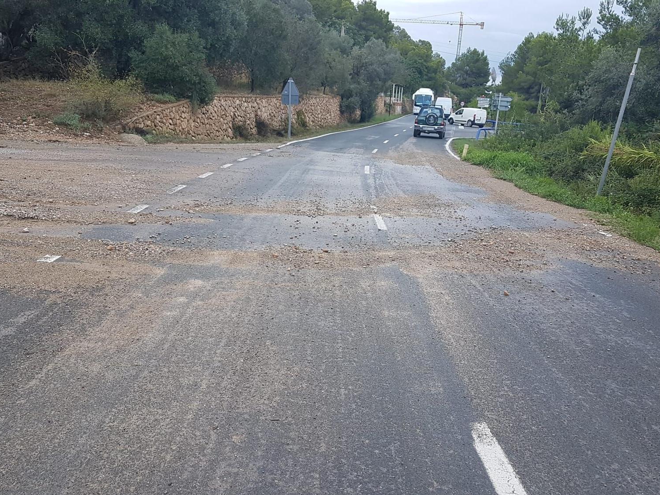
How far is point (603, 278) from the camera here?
296 inches

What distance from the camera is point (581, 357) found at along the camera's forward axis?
16.2 ft

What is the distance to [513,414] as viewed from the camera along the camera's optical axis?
3.94 m

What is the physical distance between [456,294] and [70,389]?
401 centimetres

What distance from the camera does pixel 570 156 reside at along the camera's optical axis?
17.9 metres

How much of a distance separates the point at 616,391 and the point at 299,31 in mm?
36669

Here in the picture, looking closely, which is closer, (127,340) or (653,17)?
(127,340)

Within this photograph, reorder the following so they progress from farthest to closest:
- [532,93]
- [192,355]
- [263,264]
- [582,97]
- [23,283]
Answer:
[532,93] → [582,97] → [263,264] → [23,283] → [192,355]

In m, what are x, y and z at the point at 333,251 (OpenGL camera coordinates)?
(0.04, -0.05, -7.97)

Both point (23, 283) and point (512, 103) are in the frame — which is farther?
point (512, 103)

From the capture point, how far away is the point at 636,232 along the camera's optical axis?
10427 mm

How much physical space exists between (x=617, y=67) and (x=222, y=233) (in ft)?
59.7

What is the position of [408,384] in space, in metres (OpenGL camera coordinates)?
(0.56, -0.98, -4.25)

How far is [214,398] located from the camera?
12.9 feet

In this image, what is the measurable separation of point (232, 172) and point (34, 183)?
5203mm

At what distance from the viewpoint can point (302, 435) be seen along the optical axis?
3.56m

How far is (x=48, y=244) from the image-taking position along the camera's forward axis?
7190mm

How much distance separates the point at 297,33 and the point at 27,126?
2240cm

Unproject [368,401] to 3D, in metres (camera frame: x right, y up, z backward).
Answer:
(0.26, -1.03, -3.98)

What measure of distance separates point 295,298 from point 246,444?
2.60 m

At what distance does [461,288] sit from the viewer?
663cm

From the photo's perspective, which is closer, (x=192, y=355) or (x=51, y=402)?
(x=51, y=402)

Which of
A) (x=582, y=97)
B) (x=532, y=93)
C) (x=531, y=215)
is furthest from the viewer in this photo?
(x=532, y=93)
